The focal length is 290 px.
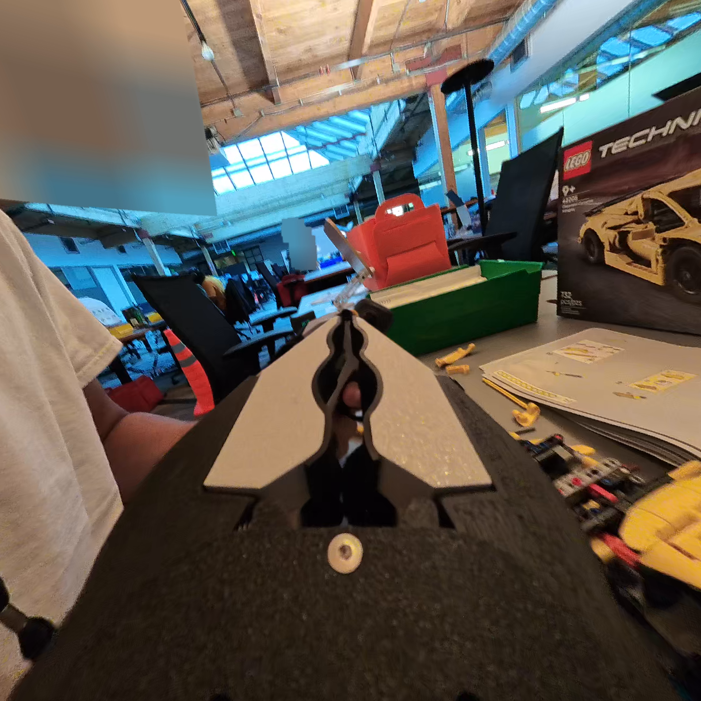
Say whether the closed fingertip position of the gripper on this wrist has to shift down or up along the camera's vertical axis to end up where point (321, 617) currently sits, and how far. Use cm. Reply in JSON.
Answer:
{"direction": "down", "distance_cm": 5.4}

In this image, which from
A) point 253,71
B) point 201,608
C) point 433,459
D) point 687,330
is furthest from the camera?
point 253,71

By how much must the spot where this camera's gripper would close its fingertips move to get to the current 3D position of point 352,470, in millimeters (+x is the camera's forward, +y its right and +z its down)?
(104, 2, 120)

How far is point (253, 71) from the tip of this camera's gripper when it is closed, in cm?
543.1

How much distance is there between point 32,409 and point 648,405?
50.6 cm

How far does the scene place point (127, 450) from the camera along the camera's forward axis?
1.135 feet

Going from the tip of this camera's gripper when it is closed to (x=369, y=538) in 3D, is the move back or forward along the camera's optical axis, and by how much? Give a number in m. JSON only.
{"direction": "back", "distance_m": 0.101}

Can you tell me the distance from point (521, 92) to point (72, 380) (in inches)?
263.51

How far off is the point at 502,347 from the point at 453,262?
4.155 feet

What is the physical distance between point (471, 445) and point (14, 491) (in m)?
0.292

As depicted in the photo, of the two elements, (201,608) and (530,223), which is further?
(530,223)

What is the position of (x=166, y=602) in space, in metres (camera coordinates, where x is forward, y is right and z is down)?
(0.044, -0.028, 0.038)

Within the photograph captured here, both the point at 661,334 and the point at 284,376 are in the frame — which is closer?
the point at 284,376

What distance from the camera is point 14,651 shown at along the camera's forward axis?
17.1 centimetres

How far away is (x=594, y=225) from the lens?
1.378 feet

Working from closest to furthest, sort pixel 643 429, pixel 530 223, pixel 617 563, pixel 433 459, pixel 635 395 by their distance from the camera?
pixel 433 459, pixel 617 563, pixel 643 429, pixel 635 395, pixel 530 223

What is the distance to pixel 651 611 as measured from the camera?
135 mm

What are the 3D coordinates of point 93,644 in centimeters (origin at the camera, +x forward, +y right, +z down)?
(4.1, -3.5, 4.1)

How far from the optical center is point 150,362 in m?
4.410

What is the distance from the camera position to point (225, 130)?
14.623 feet

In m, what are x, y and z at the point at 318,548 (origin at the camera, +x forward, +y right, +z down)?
(0.050, -0.005, 0.034)

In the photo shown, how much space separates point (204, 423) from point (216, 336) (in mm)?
1232

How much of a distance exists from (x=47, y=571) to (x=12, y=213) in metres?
6.884

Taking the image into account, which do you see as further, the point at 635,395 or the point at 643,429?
the point at 635,395

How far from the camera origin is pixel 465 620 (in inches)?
1.67

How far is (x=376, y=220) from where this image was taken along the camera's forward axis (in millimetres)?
987

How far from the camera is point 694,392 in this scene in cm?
26.0
